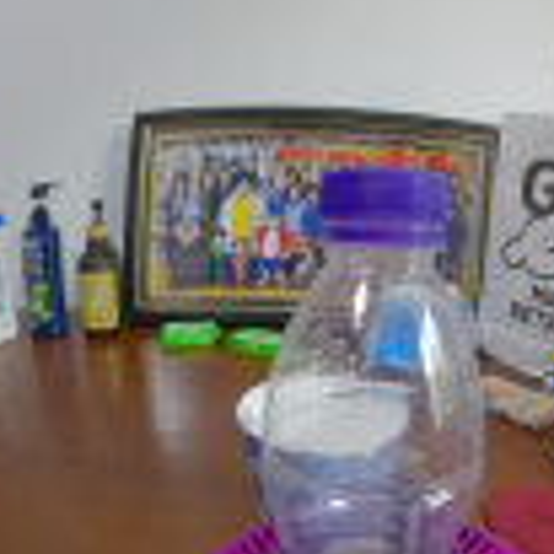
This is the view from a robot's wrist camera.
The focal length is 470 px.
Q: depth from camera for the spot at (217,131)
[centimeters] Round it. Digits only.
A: 74
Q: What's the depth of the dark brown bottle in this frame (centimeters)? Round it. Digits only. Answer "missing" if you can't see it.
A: 67
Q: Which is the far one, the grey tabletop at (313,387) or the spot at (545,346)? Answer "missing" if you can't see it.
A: missing
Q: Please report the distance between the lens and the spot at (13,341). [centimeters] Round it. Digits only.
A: 67
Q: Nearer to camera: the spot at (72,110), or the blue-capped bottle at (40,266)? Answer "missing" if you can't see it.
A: blue-capped bottle at (40,266)
